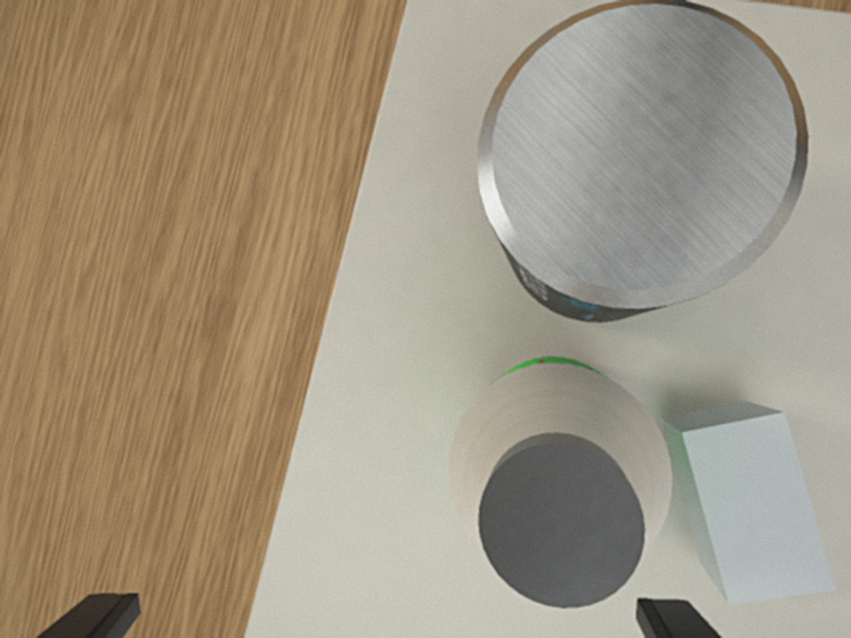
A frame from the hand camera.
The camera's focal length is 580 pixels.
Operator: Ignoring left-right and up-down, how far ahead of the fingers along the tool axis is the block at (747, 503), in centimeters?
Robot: Around 7.8 cm forward.
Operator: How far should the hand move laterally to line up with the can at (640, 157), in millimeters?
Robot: It comes to 56 mm right.
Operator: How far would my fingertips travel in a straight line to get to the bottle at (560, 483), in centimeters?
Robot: 4.2 cm away.
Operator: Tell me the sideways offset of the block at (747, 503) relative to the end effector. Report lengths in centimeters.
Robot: 11.2 cm right to line up with the block at (747, 503).
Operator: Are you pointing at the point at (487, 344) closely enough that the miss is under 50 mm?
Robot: Yes.
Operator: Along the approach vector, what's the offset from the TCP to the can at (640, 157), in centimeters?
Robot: It's 3.8 cm.
